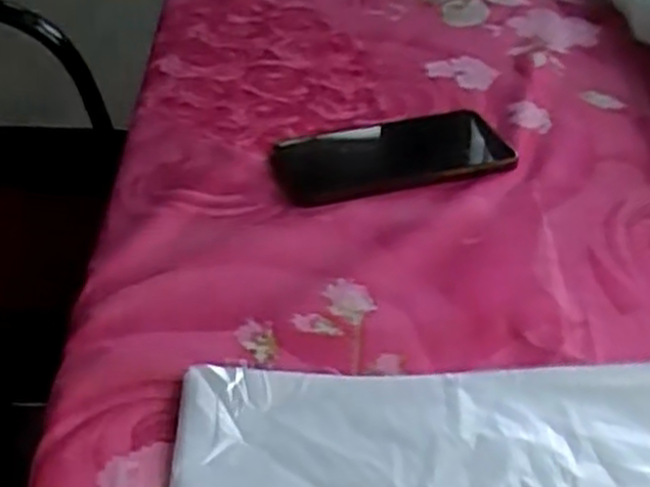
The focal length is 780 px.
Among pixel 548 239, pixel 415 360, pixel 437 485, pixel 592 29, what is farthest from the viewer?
pixel 592 29

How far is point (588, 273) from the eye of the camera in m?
0.473

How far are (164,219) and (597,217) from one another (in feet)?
0.924

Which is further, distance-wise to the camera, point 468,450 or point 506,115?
point 506,115

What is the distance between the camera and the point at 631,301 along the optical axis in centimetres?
45.9

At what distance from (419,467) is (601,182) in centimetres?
26.9

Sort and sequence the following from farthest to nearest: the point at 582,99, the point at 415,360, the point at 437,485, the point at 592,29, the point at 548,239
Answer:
the point at 592,29 → the point at 582,99 → the point at 548,239 → the point at 415,360 → the point at 437,485

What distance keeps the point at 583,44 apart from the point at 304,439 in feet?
1.552

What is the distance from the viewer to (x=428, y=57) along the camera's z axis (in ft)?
2.181

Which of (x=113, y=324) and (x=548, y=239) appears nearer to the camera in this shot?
(x=113, y=324)

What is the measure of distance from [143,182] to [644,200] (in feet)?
1.121

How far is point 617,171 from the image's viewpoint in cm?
55.3

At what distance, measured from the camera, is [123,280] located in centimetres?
47.1

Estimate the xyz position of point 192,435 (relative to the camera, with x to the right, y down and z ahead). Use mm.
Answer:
(-64, 92, 376)

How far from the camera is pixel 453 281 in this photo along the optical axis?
0.463 meters

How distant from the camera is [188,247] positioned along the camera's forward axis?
0.489m

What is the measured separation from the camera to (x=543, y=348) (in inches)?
16.91

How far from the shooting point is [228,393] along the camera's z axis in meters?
0.395

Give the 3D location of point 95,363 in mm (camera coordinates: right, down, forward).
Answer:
(-123, 64, 417)

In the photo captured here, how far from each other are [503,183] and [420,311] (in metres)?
0.148

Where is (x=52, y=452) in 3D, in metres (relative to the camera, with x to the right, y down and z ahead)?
(-0.132, 0.102, 0.378)

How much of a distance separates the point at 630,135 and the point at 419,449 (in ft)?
1.081

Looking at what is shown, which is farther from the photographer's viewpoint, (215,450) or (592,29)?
(592,29)
